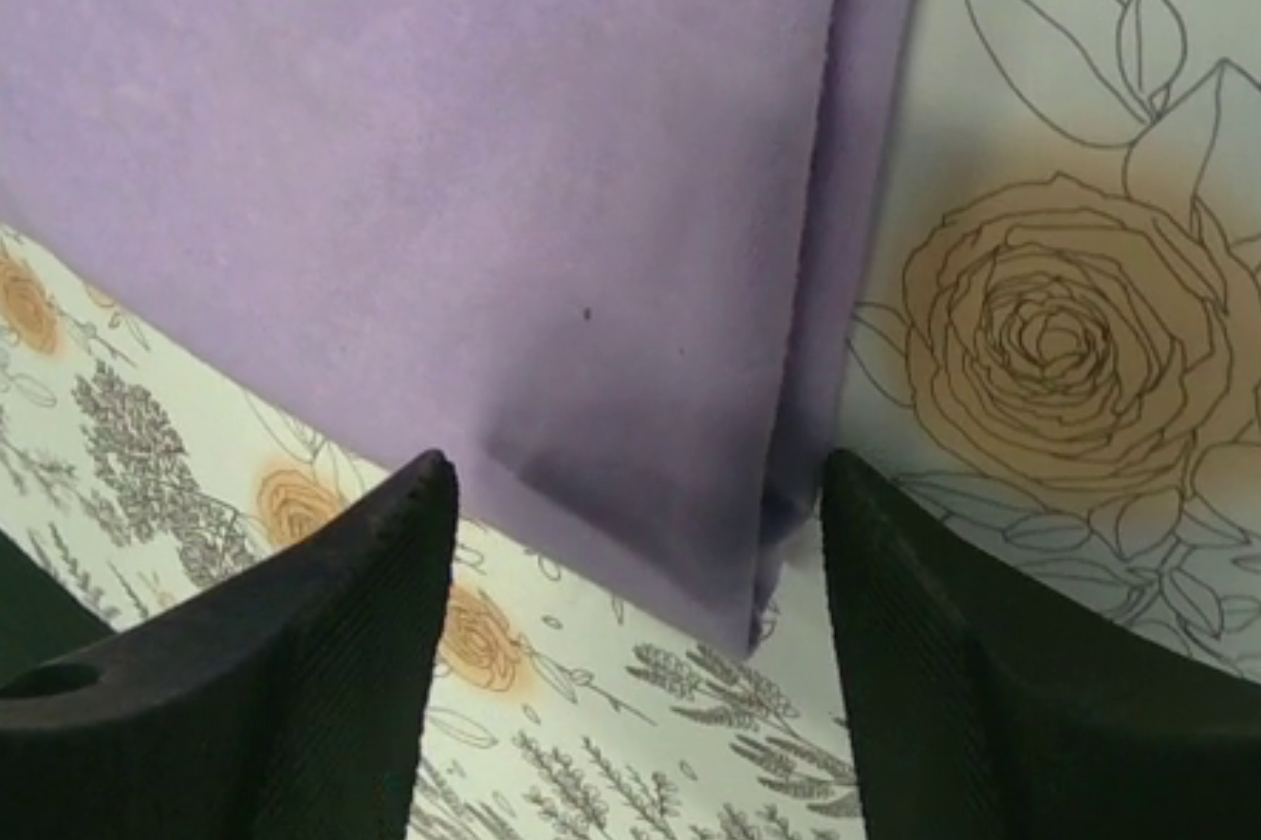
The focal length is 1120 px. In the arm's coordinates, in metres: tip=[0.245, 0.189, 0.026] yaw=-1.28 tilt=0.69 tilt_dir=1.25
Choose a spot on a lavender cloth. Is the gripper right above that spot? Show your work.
Lavender cloth: pixel (408, 4)
Spot straight below the gripper: (636, 472)
Error right in the picture ~ -0.036 m
Error up in the picture ~ 0.057 m
Picture right, in the arm's axes = (cos(yaw), sin(yaw)) = (cos(-1.28), sin(-1.28)) = (0.287, -0.958)
Picture up, in the arm's axes = (-sin(yaw), cos(yaw)) = (0.958, 0.287)
Move = error right * picture right + error up * picture up = -0.036 * (0.287, -0.958) + 0.057 * (0.958, 0.287) = (0.044, 0.051) m
New position = tip + move = (0.245, 0.189) + (0.044, 0.051) = (0.289, 0.240) m
Distance to move = sqrt(0.044**2 + 0.051**2) = 0.067 m
Lined up (within 0.02 m)? 0.067 >= 0.02, so no
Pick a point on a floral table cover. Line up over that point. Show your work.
Floral table cover: pixel (1205, 328)
Spot straight below the gripper: (636, 472)
Error right in the picture ~ 0.061 m
Error up in the picture ~ 0.033 m
Picture right, in the arm's axes = (cos(yaw), sin(yaw)) = (cos(-1.28), sin(-1.28)) = (0.287, -0.958)
Picture up, in the arm's axes = (-sin(yaw), cos(yaw)) = (0.958, 0.287)
Move = error right * picture right + error up * picture up = 0.061 * (0.287, -0.958) + 0.033 * (0.958, 0.287) = (0.049, -0.049) m
New position = tip + move = (0.245, 0.189) + (0.049, -0.049) = (0.294, 0.140) m
Distance to move = sqrt(0.049**2 + (-0.049)**2) = 0.069 m
Lined up to begin with (within 0.02 m)? 0.069 >= 0.02, so no
